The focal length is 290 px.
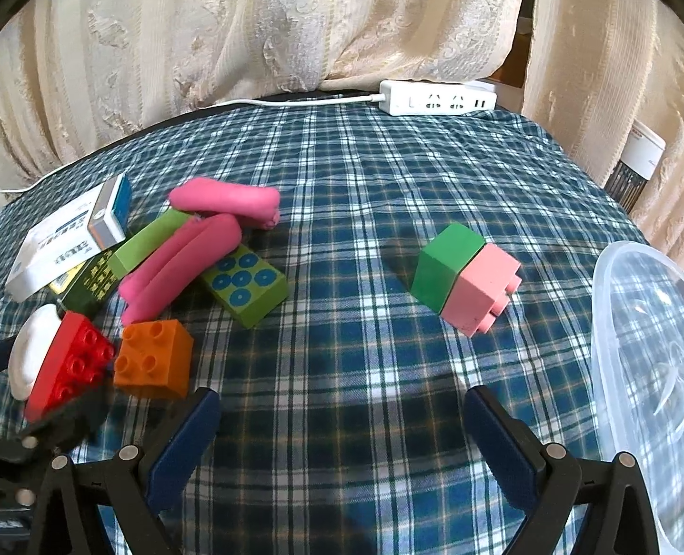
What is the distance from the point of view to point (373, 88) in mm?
344

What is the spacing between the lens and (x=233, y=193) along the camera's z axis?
0.456 feet

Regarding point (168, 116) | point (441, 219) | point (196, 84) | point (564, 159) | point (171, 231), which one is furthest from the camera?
point (168, 116)

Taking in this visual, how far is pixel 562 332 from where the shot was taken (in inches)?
4.98

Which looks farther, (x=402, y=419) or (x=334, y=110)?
(x=334, y=110)

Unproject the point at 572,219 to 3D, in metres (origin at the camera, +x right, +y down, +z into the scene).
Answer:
(0.199, -0.056, 0.194)

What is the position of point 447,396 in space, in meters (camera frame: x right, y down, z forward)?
(0.044, 0.049, 0.110)

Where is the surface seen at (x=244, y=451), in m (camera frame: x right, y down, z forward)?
(-0.039, 0.067, 0.096)

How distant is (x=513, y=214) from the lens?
19.0 centimetres

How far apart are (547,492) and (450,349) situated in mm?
84

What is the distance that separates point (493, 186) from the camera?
216 mm

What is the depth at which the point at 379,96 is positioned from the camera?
31.6cm

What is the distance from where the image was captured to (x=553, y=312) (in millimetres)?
135

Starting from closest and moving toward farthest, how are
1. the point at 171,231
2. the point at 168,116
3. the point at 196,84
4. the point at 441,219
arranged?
the point at 171,231, the point at 441,219, the point at 196,84, the point at 168,116

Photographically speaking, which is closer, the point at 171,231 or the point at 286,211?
the point at 171,231

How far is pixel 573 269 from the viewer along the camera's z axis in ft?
0.516

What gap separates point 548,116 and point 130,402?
26.21 inches

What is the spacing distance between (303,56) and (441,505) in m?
0.452

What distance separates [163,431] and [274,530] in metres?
0.055

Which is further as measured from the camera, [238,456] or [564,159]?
[564,159]

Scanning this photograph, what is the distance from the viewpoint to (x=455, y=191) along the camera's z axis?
0.678 feet

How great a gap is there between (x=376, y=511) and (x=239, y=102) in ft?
1.647

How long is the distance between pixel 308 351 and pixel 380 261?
6.4cm
